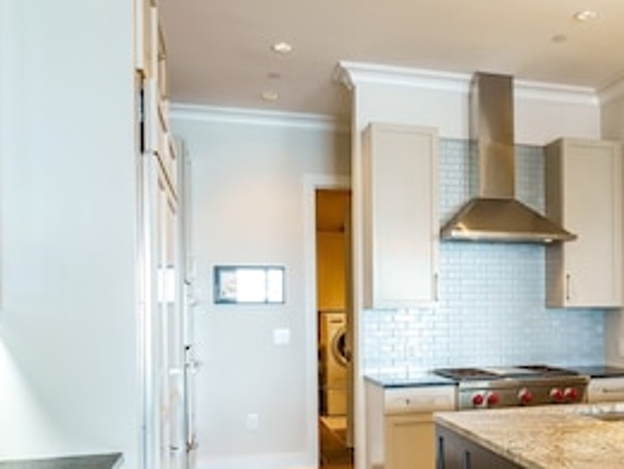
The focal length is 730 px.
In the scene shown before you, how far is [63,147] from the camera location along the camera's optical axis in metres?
2.24

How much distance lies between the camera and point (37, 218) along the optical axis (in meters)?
2.22

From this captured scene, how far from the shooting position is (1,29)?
2.26m

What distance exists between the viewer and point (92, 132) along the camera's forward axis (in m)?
2.24

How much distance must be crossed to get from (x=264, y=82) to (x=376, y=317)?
1.73 m

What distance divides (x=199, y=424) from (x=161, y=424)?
326 cm

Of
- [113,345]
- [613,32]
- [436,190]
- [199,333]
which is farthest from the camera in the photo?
[199,333]

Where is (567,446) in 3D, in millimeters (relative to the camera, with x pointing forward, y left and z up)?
(2033, -750, -627)

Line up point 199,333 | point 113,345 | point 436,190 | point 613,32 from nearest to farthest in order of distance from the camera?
point 113,345, point 613,32, point 436,190, point 199,333

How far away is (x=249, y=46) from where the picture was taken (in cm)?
455

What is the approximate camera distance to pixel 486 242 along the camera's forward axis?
4.94 metres

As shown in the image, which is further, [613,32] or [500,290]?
[500,290]

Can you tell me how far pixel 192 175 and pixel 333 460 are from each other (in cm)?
259

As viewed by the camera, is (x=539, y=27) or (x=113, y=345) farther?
(x=539, y=27)

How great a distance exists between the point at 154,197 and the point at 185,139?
3498 millimetres

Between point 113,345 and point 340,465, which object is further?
point 340,465

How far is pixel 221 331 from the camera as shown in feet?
19.2

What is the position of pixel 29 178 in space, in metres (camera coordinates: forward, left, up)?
(2.23, 0.72, 0.14)

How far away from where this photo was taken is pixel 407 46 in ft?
14.4

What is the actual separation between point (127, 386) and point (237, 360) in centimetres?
370

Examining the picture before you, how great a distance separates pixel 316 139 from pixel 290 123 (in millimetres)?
233

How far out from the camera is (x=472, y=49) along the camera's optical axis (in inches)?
172

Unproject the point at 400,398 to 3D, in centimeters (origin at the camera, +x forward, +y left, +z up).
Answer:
(415, -51, -94)
